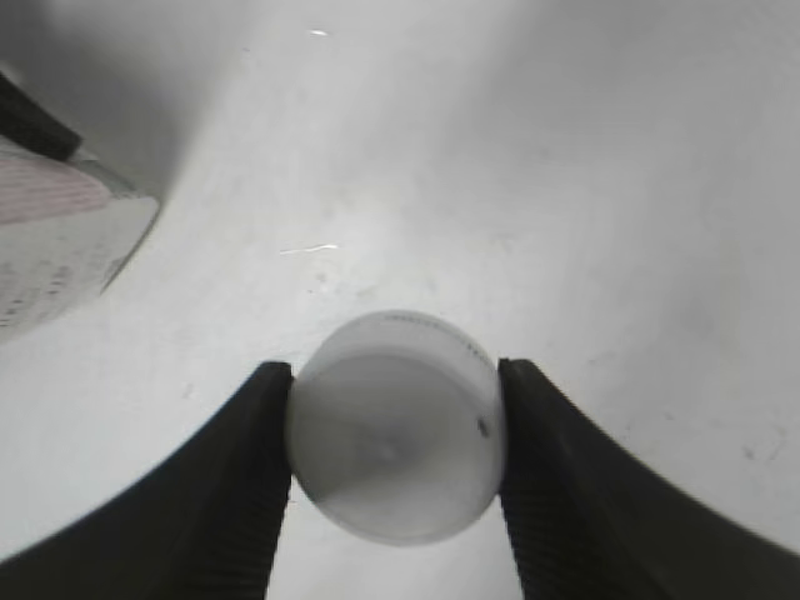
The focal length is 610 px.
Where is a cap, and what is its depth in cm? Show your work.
Position in the image: (395, 426)
Edge pixels: (285, 428), (503, 428)
Apparent size = 503 − 285 = 218 px
Actual size ≈ 3.6 cm
Distance = focal length × actual size ÷ apparent size = 610 × 3.6 ÷ 218 = 10.1 cm
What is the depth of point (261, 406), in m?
0.098
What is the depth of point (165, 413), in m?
0.254
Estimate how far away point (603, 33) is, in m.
0.191
